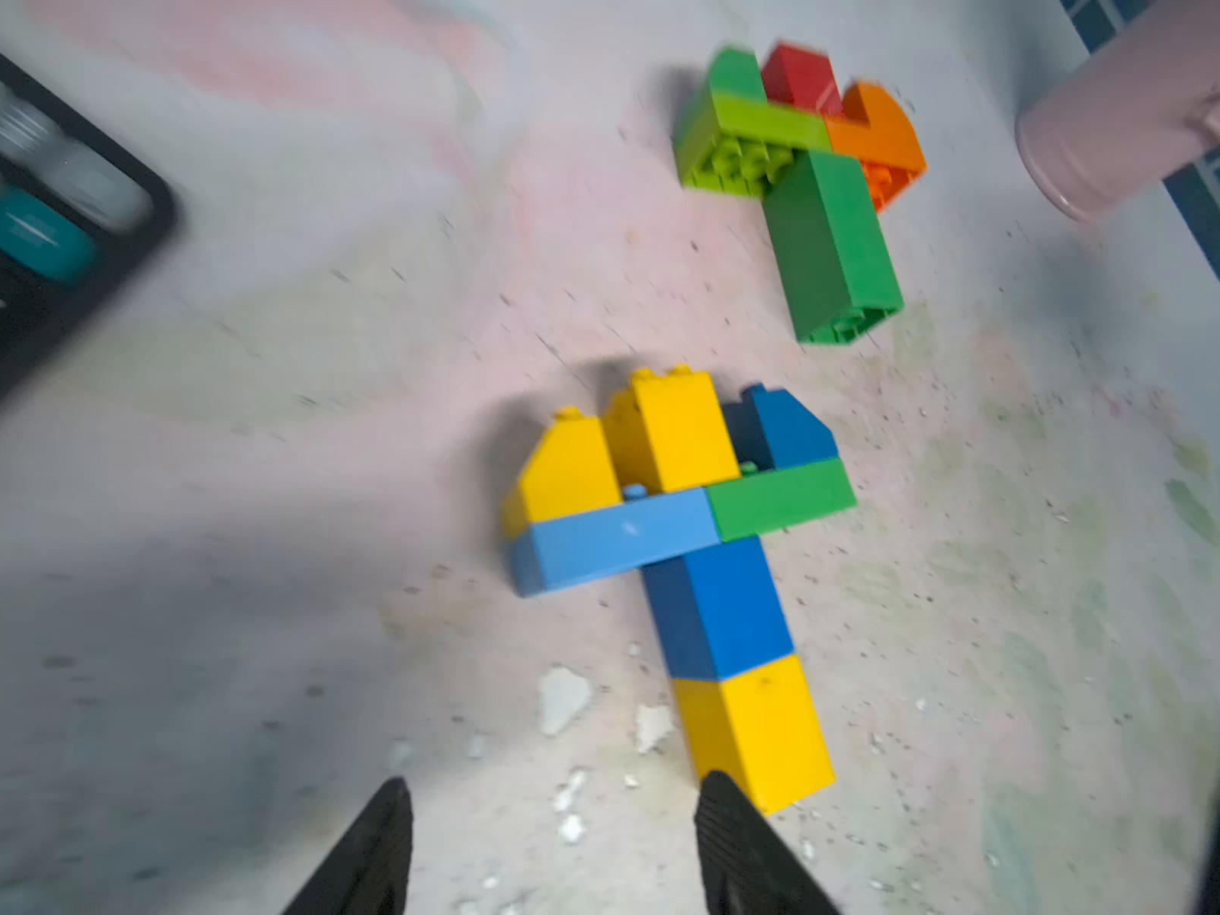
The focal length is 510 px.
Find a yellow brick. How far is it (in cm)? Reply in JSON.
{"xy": [752, 729], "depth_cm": 15.8}
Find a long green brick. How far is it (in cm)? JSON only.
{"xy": [833, 258], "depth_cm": 22.3}
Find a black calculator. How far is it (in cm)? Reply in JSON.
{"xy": [4, 214], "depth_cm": 14.1}
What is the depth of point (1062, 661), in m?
0.250
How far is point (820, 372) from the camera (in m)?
0.246
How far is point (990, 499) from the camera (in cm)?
26.2
